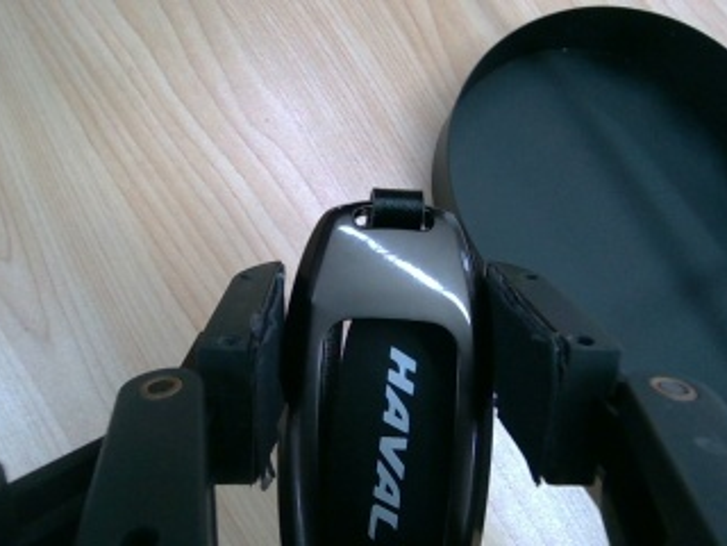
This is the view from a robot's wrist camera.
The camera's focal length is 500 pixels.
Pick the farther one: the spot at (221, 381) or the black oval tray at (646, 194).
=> black oval tray at (646, 194)
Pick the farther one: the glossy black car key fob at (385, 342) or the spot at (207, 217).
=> spot at (207, 217)
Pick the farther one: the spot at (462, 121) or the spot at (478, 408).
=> spot at (462, 121)
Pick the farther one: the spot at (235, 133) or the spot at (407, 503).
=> spot at (235, 133)
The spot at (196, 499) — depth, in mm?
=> 49
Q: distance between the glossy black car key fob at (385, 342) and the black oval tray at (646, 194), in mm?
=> 210
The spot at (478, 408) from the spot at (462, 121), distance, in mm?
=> 183
